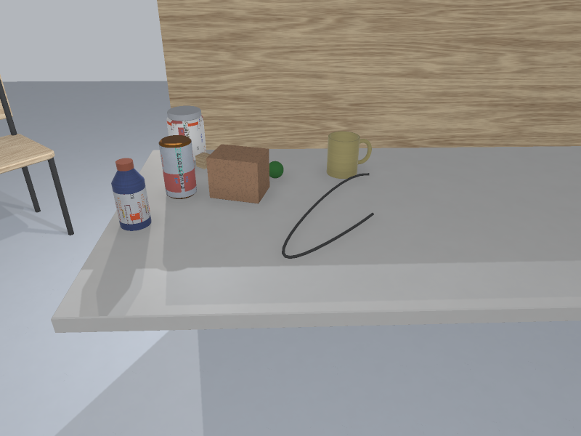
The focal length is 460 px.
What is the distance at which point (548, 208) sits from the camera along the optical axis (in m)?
0.95

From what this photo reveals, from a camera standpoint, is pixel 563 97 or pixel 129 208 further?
pixel 563 97

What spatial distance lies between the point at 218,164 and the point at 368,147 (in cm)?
36.8

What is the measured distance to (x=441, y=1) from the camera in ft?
4.46

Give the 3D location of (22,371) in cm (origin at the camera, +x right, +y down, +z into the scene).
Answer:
(-95.0, 54.4, 161.8)

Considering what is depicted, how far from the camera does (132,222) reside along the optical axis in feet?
2.80

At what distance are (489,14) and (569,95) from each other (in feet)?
1.34

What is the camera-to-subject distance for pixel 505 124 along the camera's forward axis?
5.120 ft

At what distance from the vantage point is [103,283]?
725mm

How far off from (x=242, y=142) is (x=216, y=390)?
33.41 inches

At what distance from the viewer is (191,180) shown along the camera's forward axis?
965 millimetres

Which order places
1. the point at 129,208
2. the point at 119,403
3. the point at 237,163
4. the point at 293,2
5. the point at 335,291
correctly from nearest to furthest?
the point at 335,291, the point at 129,208, the point at 237,163, the point at 293,2, the point at 119,403

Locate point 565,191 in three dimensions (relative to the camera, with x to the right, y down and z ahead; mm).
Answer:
(610, -59, 1014)

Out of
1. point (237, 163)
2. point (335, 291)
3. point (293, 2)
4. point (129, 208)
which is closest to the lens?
point (335, 291)

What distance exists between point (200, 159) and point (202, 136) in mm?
71

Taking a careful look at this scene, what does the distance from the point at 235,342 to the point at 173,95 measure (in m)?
0.93

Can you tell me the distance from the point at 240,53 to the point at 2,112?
62.60 inches

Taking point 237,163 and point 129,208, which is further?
point 237,163

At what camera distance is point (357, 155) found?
1058 mm

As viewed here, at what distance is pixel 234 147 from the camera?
987 millimetres

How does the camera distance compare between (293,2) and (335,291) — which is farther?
(293,2)

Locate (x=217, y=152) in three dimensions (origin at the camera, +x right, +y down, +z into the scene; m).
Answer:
(-0.153, -0.136, 0.957)

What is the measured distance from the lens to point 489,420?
1457 mm
